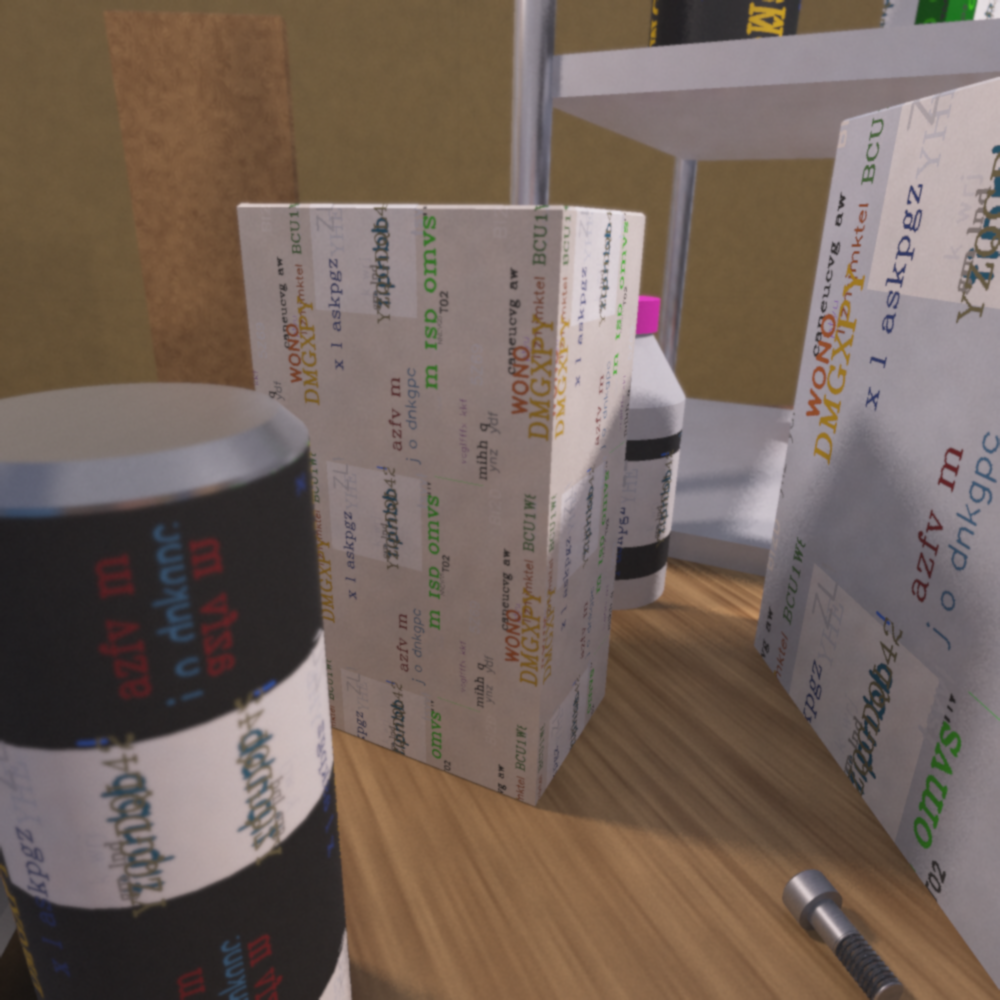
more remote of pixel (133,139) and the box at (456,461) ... pixel (133,139)
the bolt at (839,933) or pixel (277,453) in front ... pixel (277,453)
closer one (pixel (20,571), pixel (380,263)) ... pixel (20,571)
